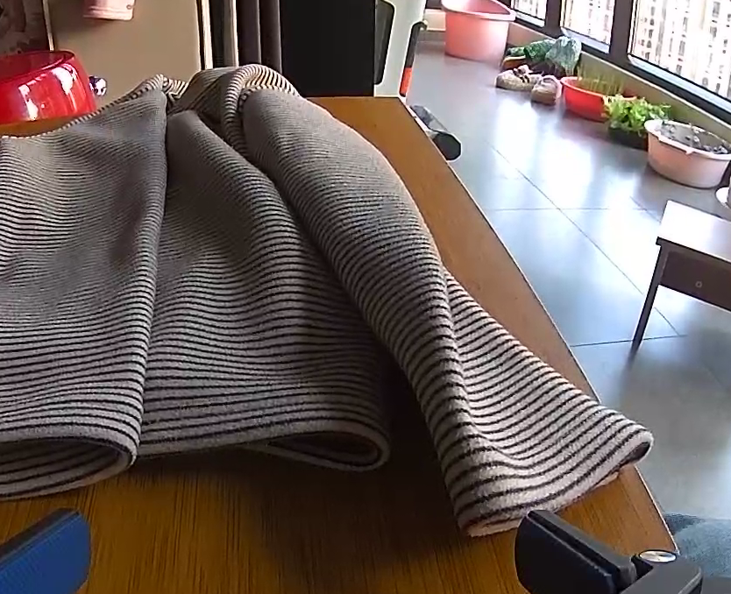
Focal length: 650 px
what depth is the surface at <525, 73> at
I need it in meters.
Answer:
About 2.86 metres from the camera.
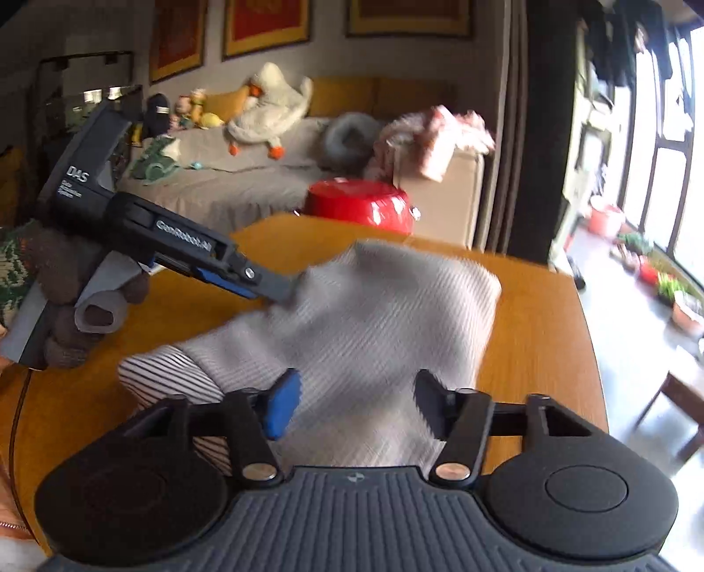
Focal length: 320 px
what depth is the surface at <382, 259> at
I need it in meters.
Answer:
About 0.32 metres from the camera.
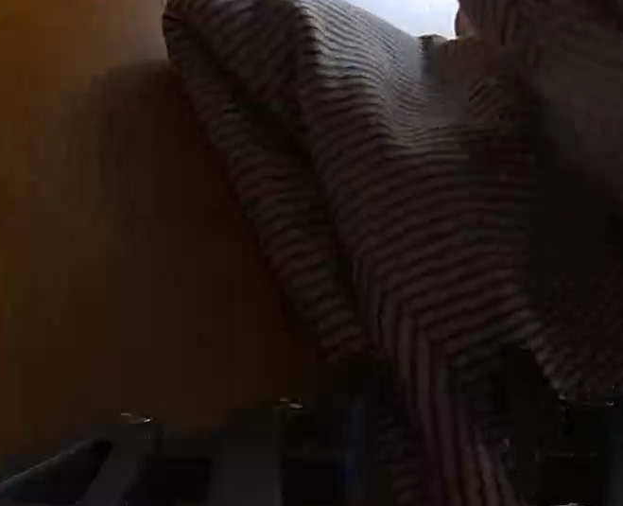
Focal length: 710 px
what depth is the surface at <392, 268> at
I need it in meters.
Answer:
About 0.14 metres from the camera.
